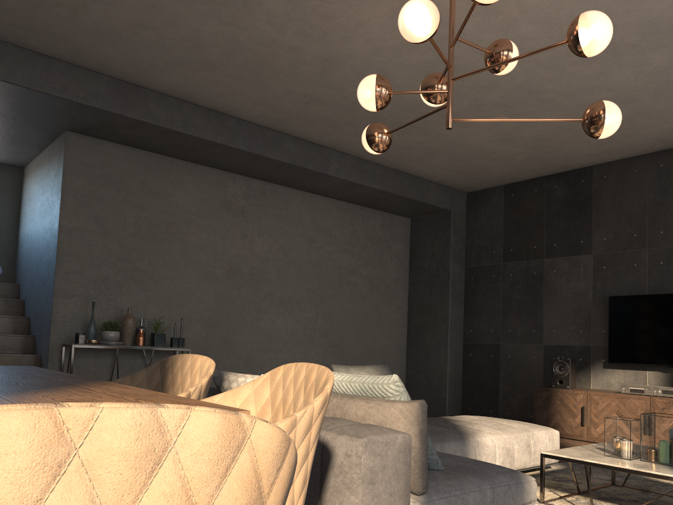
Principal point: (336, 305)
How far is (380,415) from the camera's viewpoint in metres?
2.29

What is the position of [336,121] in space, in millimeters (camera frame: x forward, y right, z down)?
(5609, -3, -1775)

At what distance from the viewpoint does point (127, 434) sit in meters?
0.39

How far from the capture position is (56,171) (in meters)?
5.45

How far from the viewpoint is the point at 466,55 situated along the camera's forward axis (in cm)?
426

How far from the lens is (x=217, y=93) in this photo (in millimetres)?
5072

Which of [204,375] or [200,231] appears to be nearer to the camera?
[204,375]

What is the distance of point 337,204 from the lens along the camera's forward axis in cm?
737

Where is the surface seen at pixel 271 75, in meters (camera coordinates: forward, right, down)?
(4.70, -0.53, -1.86)

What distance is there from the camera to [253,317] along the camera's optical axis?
21.4 feet

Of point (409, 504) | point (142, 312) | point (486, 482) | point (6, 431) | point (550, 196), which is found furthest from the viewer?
point (550, 196)

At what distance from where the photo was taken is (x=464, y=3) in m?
3.63

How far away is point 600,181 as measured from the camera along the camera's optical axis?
6474 millimetres

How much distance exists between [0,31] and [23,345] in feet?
9.00

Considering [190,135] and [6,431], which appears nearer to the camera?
[6,431]

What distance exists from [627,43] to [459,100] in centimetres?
138

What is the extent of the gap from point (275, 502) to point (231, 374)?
2.66 metres

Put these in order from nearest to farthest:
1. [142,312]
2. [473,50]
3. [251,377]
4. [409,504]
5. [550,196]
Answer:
[409,504] < [251,377] < [473,50] < [142,312] < [550,196]

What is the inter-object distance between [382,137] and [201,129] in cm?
246

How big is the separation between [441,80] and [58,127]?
3.68 metres

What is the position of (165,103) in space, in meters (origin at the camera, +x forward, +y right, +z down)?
(5.14, -1.51, -1.79)

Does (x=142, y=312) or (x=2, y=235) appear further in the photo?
(x=2, y=235)

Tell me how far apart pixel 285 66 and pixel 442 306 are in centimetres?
409
